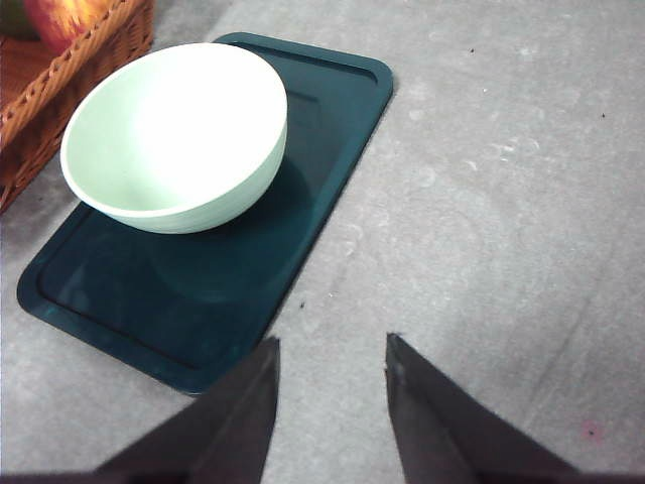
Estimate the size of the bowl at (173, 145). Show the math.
Actual size ≈ 13.0 cm
Edges: (62, 138), (285, 138)
Size in the image = 285 - 62 = 223 px
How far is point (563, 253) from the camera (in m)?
0.264
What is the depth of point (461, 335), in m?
0.247
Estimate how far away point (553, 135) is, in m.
0.305
